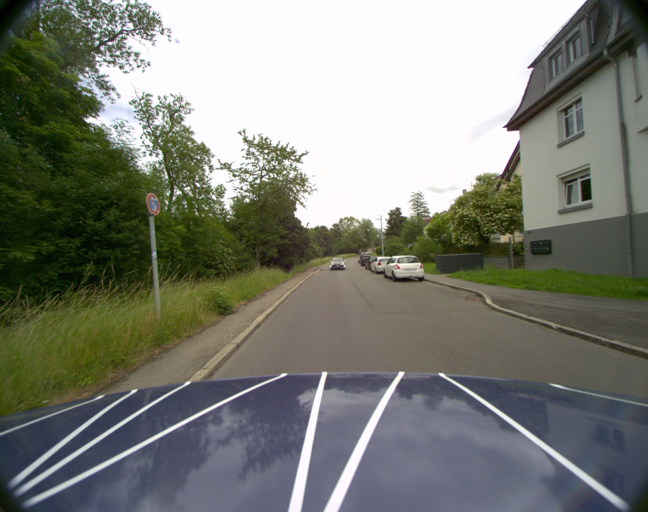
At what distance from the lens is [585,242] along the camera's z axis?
1047cm

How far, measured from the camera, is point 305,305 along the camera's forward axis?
26.0ft

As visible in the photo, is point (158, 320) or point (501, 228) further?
point (501, 228)

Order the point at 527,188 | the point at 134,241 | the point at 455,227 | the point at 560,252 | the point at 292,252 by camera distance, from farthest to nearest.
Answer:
the point at 292,252
the point at 455,227
the point at 527,188
the point at 560,252
the point at 134,241

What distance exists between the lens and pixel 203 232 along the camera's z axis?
15.8 meters

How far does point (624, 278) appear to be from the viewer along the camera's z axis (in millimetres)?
8919

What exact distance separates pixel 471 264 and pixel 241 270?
22.9 metres

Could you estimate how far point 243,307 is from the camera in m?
7.61

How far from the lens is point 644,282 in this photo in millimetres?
7890

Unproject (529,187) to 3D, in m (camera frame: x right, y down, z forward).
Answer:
(11.99, -4.15, 13.34)

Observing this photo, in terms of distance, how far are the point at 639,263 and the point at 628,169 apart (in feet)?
11.9

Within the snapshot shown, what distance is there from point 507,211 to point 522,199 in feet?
3.49

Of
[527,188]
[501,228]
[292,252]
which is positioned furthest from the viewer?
[292,252]

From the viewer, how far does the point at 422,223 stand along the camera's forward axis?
57907 mm

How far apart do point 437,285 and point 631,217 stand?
288 inches

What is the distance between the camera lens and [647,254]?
8.35 m

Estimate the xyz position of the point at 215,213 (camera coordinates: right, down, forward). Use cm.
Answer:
(-1608, -661, 3334)

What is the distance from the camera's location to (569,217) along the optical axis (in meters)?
11.2

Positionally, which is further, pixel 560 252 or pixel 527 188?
pixel 527 188

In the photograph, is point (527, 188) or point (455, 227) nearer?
point (527, 188)

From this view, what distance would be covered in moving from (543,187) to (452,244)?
10.5m

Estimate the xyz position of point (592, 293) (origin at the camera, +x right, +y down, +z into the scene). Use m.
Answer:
(8.16, 1.07, 6.93)

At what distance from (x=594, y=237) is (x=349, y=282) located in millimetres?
11293
